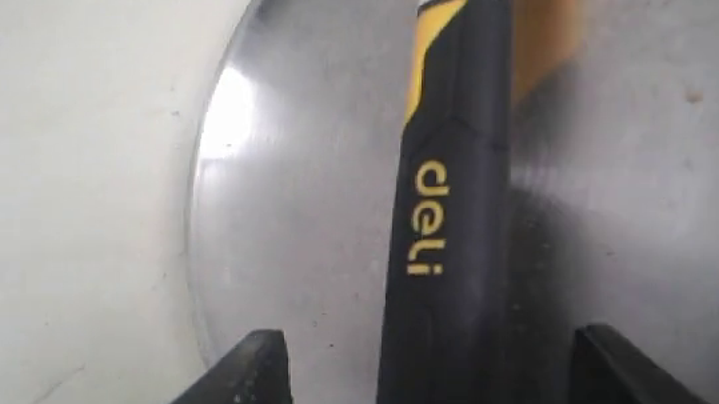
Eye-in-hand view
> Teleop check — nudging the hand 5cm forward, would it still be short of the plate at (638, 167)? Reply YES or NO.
YES
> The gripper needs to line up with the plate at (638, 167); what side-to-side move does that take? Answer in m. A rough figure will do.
right: 0.06m
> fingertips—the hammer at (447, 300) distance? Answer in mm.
~18mm
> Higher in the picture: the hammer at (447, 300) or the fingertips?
the hammer at (447, 300)
